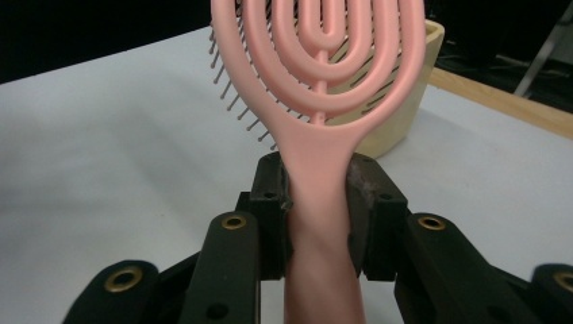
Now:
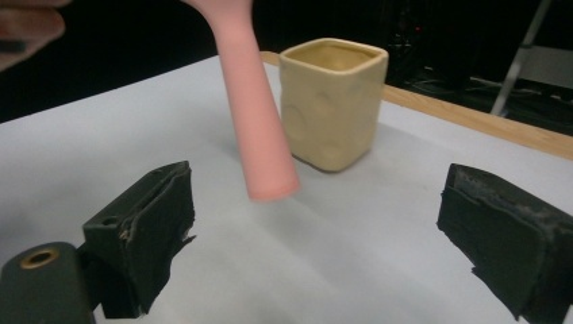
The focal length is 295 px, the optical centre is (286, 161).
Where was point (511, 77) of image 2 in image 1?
[541, 57]
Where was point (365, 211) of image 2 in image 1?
hidden
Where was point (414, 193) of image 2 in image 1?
[455, 190]
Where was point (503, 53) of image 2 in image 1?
[536, 29]
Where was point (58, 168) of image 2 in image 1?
[67, 138]
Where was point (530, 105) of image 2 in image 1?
[556, 89]
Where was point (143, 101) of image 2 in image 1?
[156, 67]
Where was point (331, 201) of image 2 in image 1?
hidden
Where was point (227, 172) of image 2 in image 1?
[249, 153]
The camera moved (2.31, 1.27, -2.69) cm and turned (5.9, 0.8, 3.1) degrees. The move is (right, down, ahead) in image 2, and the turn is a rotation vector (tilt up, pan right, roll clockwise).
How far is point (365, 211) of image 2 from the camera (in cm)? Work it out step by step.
Match in image 1: hidden, so can't triangulate
Depth: about 26.5 cm
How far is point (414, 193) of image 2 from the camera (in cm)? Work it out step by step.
Match in image 1: (455, 190)
Lens distortion: small
Corrected for the turn = (455, 190) rotated by (-5.9, -0.8, -3.1) degrees = (454, 212)
Shift in x = 454 - 414 = 40 px
Pixels from centre = 454 - 286 = 168 px
Depth = (focal length * move right - pixels from centre * move ahead) / shift = (295 * 2.31 - 168 * (-2.69)) / 40 = (681.45 - (-451.92)) / 40 = 1133.37 / 40 = 28.3 cm
